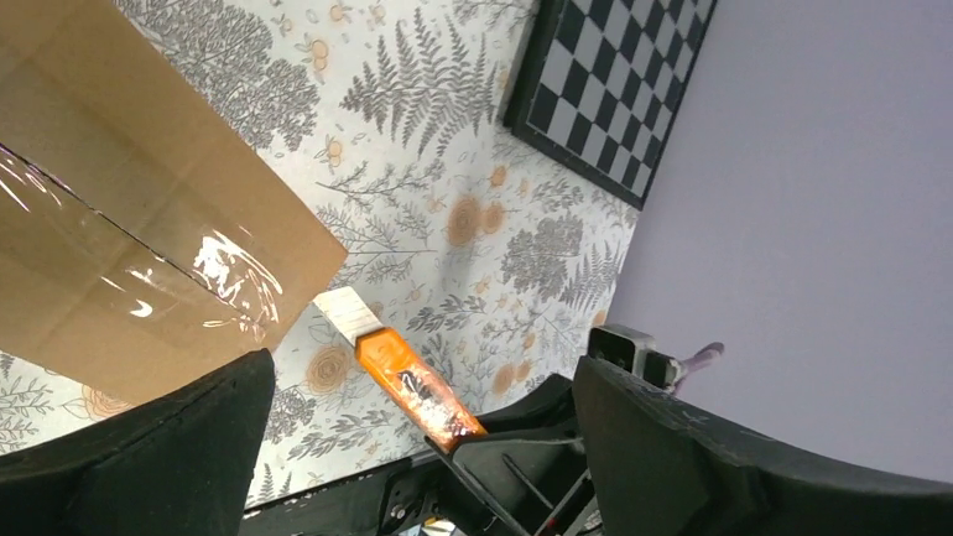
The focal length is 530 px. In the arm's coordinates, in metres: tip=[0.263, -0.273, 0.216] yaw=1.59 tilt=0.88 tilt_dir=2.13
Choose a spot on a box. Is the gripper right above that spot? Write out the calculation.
Box: at (116, 248)
Where the gripper would land: (263, 282)
Error right in the picture ≈ -0.046 m
Error up in the picture ≈ 0.025 m
Picture right, in the arm's axes = (cos(yaw), sin(yaw)) = (cos(1.59), sin(1.59)) = (-0.019, 1.000)
Picture up, in the arm's axes = (-sin(yaw), cos(yaw)) = (-1.000, -0.019)
Move = error right × picture right + error up × picture up = -0.046 × (-0.019, 1.000) + 0.025 × (-1.000, -0.019) = (-0.024, -0.046) m
Target = tip + move = (0.263, -0.273) + (-0.024, -0.046) = (0.239, -0.319) m
Distance to move = √((-0.024)² + (-0.046)²) = 0.052 m
Lined up (within 0.02 m)? 0.052 ≥ 0.02, so no
